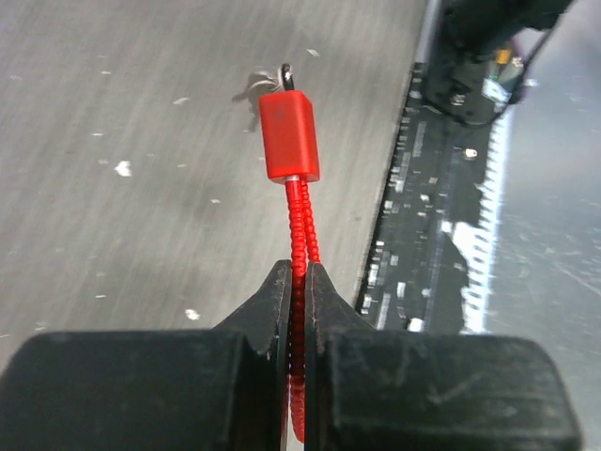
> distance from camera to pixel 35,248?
Somewhere near 0.215 m.
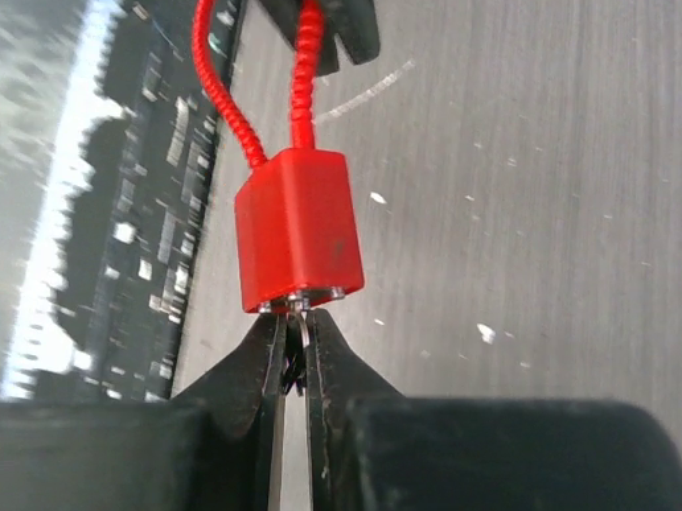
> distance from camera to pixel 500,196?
Somewhere near 0.324 m.
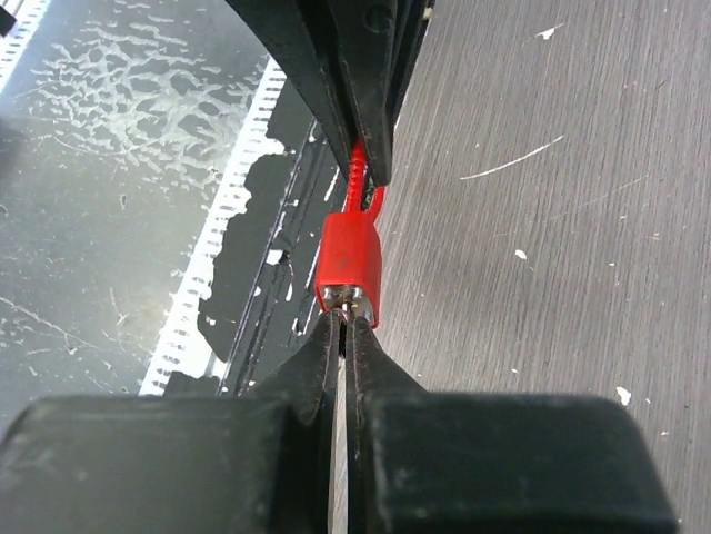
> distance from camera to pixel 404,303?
Somewhere near 0.311 m.
